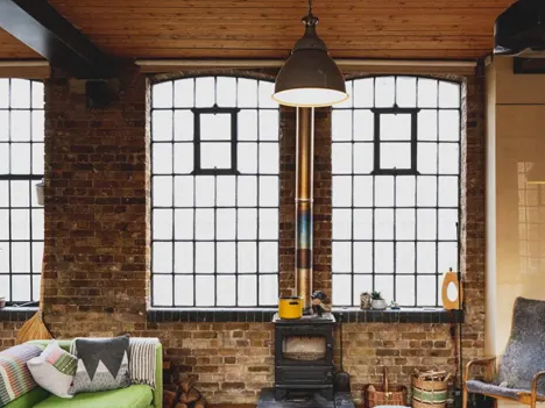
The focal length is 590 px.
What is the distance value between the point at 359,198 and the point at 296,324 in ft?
5.14

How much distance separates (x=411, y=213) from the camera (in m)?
6.18

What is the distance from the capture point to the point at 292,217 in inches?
236

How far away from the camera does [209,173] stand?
623 cm

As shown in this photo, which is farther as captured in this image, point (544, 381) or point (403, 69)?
point (403, 69)

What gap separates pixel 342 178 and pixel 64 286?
119 inches

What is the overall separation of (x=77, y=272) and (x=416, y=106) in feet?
12.7

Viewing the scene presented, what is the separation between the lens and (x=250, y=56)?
19.2ft

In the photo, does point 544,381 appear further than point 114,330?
No

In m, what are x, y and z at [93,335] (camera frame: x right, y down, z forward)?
(-1.78, 1.31, 6.02)

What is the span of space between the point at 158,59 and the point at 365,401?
12.9 feet

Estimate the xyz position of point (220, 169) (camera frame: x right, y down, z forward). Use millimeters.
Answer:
(-537, -365, 6242)

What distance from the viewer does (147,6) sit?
4.53 m

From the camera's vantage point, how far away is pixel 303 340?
18.2 feet

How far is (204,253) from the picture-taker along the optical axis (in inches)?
248

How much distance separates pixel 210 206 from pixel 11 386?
2.73 m

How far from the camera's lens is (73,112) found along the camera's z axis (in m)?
6.05

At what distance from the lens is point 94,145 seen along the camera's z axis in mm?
6042

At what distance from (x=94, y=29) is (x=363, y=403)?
4.23 meters

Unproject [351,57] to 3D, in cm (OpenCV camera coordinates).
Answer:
(77, -144, 581)

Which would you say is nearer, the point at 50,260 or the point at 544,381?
the point at 544,381
